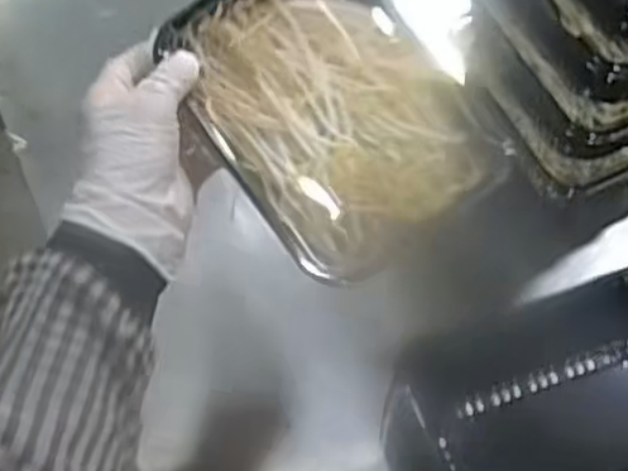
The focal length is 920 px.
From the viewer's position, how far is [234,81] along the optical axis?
1.678 feet

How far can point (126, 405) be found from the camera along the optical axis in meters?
0.418

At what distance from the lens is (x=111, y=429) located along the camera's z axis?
15.98 inches

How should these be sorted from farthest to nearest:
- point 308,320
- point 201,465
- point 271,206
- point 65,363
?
point 308,320 > point 201,465 > point 271,206 > point 65,363

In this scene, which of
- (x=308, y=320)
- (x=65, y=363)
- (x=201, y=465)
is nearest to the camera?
(x=65, y=363)

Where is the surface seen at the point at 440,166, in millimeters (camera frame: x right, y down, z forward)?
(66, -35, 483)

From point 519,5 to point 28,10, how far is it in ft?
1.398

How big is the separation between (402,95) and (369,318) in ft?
0.715

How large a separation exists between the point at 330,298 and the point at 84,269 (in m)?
0.285

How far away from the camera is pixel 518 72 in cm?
65.0

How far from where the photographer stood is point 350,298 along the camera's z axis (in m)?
0.669

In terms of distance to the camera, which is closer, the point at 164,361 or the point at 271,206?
the point at 271,206

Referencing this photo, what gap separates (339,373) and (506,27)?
0.868 feet

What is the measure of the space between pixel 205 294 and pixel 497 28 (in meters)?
0.289

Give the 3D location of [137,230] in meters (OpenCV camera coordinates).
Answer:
(-0.084, -0.002, 0.447)

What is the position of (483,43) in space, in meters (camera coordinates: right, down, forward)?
(0.120, -0.134, 0.665)

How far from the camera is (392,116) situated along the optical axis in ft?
1.596

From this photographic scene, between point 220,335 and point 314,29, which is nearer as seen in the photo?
point 314,29

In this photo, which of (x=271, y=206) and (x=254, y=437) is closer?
(x=271, y=206)

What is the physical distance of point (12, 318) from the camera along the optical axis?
0.394m

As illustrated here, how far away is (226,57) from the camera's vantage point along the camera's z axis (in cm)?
52.0

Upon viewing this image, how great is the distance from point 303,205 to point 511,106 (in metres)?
0.252

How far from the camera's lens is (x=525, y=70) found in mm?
645
